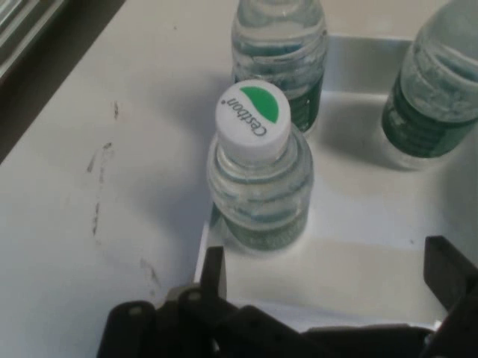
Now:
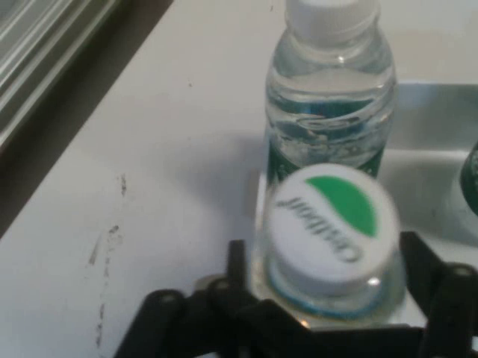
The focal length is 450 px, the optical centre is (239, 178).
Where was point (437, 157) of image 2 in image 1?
[373, 100]
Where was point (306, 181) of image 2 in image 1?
[240, 89]
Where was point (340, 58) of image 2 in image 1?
[284, 12]
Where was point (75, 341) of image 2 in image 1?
[75, 229]
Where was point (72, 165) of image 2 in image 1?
[71, 91]
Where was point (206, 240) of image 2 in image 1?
[183, 157]
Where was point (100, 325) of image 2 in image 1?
[96, 219]
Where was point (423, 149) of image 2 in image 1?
[363, 93]
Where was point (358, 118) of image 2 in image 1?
[296, 57]
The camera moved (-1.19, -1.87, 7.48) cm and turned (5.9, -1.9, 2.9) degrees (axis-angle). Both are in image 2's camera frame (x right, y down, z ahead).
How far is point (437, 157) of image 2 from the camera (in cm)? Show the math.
Match in image 1: (373, 100)
Lens distortion: small
Without the rotation = (373, 100) rotated by (-5.9, 1.9, -2.9) degrees = (385, 139)
Shift in x = 385 − 437 = -52 px
Pixels from centre = 385 − 239 = 146 px
Depth = (focal length × move right − pixels from centre × move ahead) / shift = (450 × (-1.19) − 146 × 7.48) / (-52) = (-535.5 − 1092.08) / (-52) = -1627.58 / (-52) = 31.3 cm
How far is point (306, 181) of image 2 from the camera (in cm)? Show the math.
Match in image 1: (240, 89)
Lens distortion: small
Without the rotation = (240, 89) rotated by (-5.9, 1.9, -2.9) degrees = (252, 136)
Shift in x = 252 − 306 = -54 px
Pixels from centre = 252 − 239 = 13 px
Depth = (focal length × move right − pixels from centre × move ahead) / shift = (450 × (-1.19) − 13 × 7.48) / (-54) = (-535.5 − 97.24) / (-54) = -632.74 / (-54) = 11.7 cm
